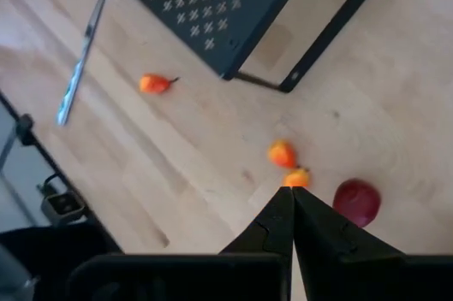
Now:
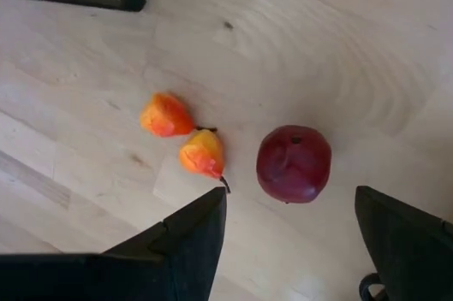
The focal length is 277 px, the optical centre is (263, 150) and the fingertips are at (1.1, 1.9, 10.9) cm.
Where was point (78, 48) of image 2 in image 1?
[239, 100]
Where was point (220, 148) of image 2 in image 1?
[308, 182]
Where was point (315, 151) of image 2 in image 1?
[372, 198]
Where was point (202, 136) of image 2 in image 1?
[302, 171]
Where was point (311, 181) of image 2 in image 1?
[365, 214]
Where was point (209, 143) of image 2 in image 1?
[305, 176]
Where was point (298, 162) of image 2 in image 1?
[361, 202]
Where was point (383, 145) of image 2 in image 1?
[413, 208]
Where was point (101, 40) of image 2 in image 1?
[256, 100]
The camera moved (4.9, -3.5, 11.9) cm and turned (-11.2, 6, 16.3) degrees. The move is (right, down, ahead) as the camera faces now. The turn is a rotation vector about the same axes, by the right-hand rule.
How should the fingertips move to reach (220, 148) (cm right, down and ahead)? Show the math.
In image 1: (308, 182)
Lens distortion: small
Corrected for the turn = (308, 182) rotated by (11.2, -6, -16.3) degrees = (278, 119)
Disparity in x = 278 − 220 = 58 px
Pixels from centre = 278 − 263 = 15 px
Depth = (focal length × move right − pixels from centre × move ahead) ÷ disparity = (277 × 4.9 − 15 × 11.9) ÷ 58 = (1357.3 − 178.5) ÷ 58 = 1178.8 ÷ 58 = 20.3 cm
Right of the camera = (x − centre x) × depth ÷ focal length = (220 − 263) × 20.3 ÷ 277 = -3.2 cm
Down from the camera = (y − centre y) × depth ÷ focal length = (148 − 150) × 20.3 ÷ 277 = -0.1 cm
Offset = (right, down, depth) − fingertips = (-3.2, -0.1, 20.3) − (1.1, 1.9, 10.9) = (-4.3, -2.0, 9.4) cm
Between the fingers? no
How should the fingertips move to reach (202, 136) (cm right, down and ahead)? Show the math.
In image 1: (302, 171)
Lens distortion: small
Corrected for the turn = (302, 171) rotated by (11.2, -6, -16.3) degrees = (270, 110)
Disparity in x = 270 − 202 = 68 px
Pixels from centre = 270 − 263 = 7 px
Depth = (focal length × move right − pixels from centre × move ahead) ÷ disparity = (277 × 4.9 − 7 × 11.9) ÷ 68 = (1357.3 − 83.3) ÷ 68 = 1274 ÷ 68 = 18.7 cm
Right of the camera = (x − centre x) × depth ÷ focal length = (202 − 263) × 18.7 ÷ 277 = -4.1 cm
Down from the camera = (y − centre y) × depth ÷ focal length = (136 − 150) × 18.7 ÷ 277 = -0.9 cm
Offset = (right, down, depth) − fingertips = (-4.1, -0.9, 18.7) − (1.1, 1.9, 10.9) = (-5.2, -2.8, 7.8) cm
Between the fingers? no
